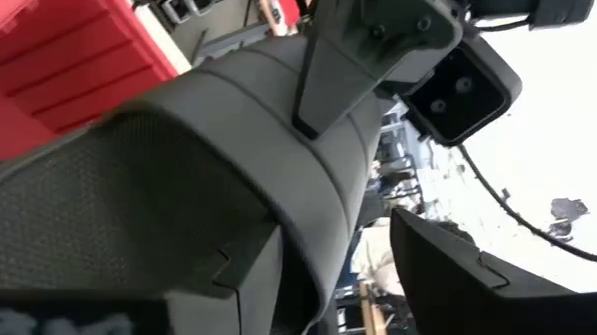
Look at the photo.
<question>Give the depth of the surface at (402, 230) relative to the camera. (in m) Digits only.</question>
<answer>0.092</answer>
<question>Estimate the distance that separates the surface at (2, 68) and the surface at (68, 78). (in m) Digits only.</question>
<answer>0.054</answer>
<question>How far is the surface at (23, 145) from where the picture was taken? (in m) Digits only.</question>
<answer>0.362</answer>
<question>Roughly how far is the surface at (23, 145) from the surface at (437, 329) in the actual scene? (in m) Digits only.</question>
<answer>0.448</answer>
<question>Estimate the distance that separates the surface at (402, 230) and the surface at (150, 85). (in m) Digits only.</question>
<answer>0.322</answer>
